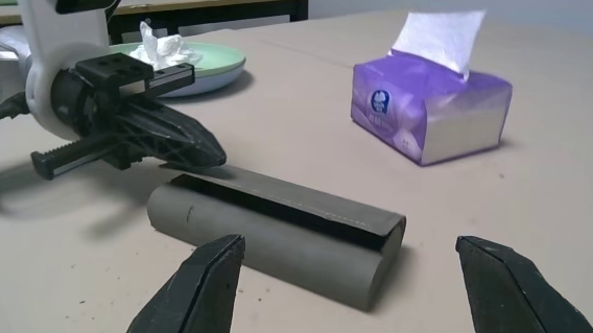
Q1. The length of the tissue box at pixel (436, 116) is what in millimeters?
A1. 143

